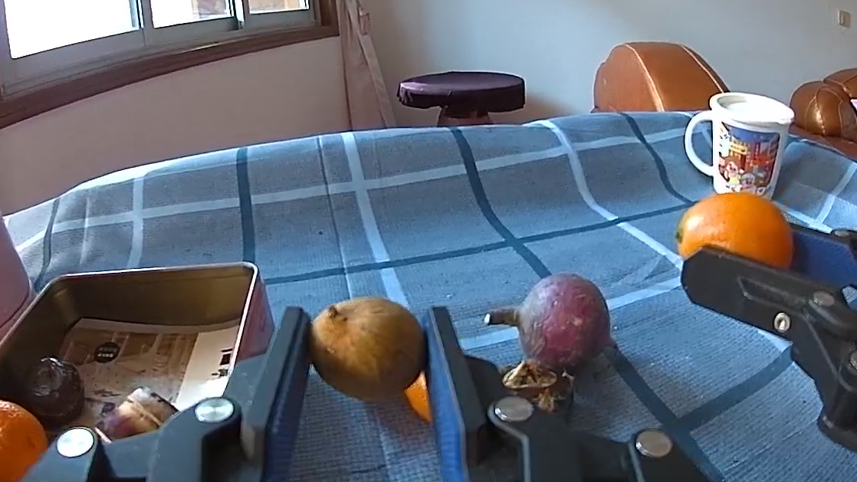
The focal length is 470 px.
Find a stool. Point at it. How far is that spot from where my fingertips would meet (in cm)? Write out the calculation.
Where the fingertips would meet: pixel (364, 325), depth ≈ 13.1 cm
Stool: pixel (465, 95), depth ≈ 201.7 cm
Ahead = object depth − fingertip depth = 201.7 − 13.1 = 188.6 cm
Right of the fingertips ≈ 44.7 cm
Down from the fingertips ≈ -51.4 cm
Total distance = √(ahead² + right² + down²) = √(188.6² + 44.7² + (-51.4)²) = 200.5 cm
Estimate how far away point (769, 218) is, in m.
0.106
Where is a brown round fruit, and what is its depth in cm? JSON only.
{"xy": [368, 344], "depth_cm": 10.4}
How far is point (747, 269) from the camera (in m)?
0.098
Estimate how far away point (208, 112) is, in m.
1.554
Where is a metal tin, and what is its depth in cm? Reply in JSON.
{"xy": [201, 300], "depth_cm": 27.4}
